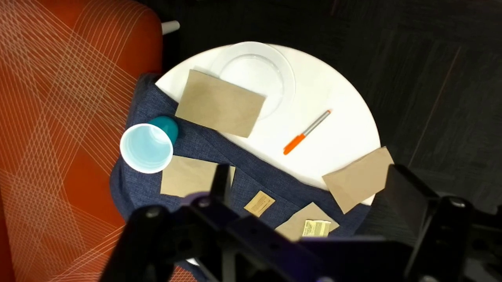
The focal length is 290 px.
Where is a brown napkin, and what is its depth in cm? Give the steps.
Position in the image: (220, 106)
Edges: (183, 92), (257, 119)
Span in pixels = sqrt((257 - 183)**2 + (119 - 92)**2) = 79 px
Physical span ~ 16.4 cm
Depth = focal length * physical span / span in pixels = 290 * 16.4 / 79 = 60.2 cm
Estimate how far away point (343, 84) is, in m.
0.599
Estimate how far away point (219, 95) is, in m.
0.601
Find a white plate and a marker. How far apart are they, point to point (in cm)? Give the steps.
White plate: pixel (251, 65), depth ~ 58.5 cm
Marker: pixel (300, 137), depth ~ 63.5 cm
Gap in the image plane ~ 18.0 cm
Depth gap = 63.5 - 58.5 = 5.0 cm
Total distance = sqrt(gap in the image plane**2 + depth gap**2) = sqrt(18.0**2 + 5.0**2) = 18.7 cm
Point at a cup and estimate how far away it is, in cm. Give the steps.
Position in the image: (149, 138)
Edges: (122, 157), (177, 137)
Span in pixels = sqrt((177 - 122)**2 + (157 - 137)**2) = 59 px
Physical span ~ 11.5 cm
Depth = focal length * physical span / span in pixels = 290 * 11.5 / 59 = 56.5 cm
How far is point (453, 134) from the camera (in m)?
1.378
